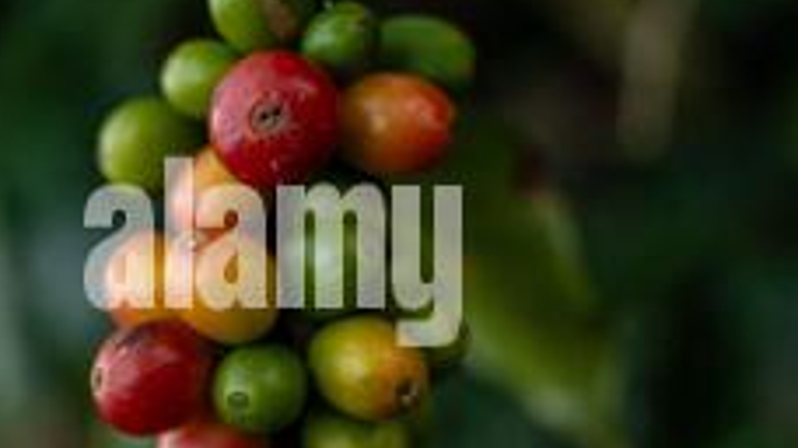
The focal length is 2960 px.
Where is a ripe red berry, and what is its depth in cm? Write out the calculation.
Position in the image: (274, 120)
Opposite edges: (253, 183), (295, 54)
Size in the image = sqrt((295 - 253)**2 + (183 - 54)**2) = 136 px
True size ~ 1.4 cm
Depth = focal length * true size / size in the image = 2960 * 1.4 / 136 = 30.5 cm
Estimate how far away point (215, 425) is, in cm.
30.5
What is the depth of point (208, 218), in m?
0.30
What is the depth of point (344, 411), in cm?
30.4
